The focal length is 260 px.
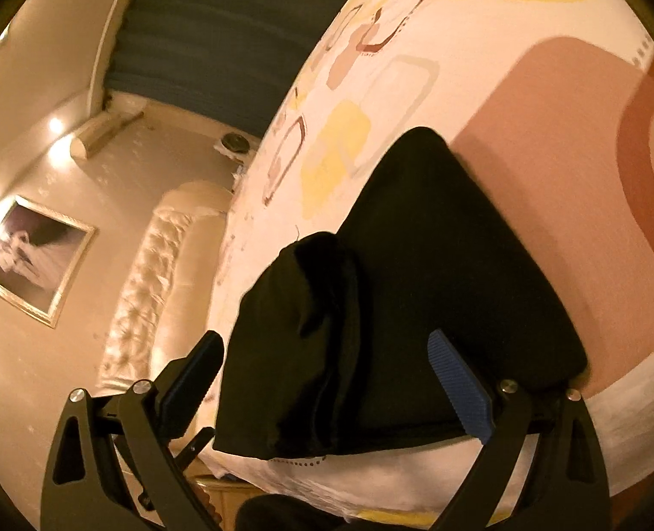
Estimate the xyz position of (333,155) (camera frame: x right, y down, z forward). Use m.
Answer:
(0.010, -0.162, 0.367)

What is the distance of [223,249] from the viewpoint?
1.441 meters

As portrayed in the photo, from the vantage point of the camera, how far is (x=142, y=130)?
2403 millimetres

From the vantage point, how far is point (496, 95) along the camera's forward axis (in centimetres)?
12.8

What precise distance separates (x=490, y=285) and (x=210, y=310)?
1.396 m

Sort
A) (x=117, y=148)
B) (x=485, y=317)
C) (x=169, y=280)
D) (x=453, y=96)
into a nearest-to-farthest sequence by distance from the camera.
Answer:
(x=485, y=317), (x=453, y=96), (x=169, y=280), (x=117, y=148)

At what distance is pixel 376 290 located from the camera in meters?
0.163

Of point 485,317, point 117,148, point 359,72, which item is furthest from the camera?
point 117,148

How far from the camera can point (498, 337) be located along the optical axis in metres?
0.096

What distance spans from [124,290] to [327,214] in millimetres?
1564

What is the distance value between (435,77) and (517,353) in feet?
0.805

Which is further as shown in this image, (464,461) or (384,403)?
(384,403)

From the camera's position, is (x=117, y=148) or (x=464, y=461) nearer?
(x=464, y=461)

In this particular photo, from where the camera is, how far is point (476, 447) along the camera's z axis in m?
0.094

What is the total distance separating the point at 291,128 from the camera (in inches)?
29.11

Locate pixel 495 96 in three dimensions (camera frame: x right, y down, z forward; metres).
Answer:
(0.120, -0.119, 0.130)

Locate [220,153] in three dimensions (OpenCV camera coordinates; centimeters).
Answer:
(-127.3, -132.9, 275.8)

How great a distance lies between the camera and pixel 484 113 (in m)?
0.139

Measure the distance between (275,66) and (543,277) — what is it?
310.3 cm

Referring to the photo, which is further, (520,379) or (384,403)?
(384,403)

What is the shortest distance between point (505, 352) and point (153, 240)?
1.911 metres

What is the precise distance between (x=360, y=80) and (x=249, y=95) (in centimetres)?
284.3

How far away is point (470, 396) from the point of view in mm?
69
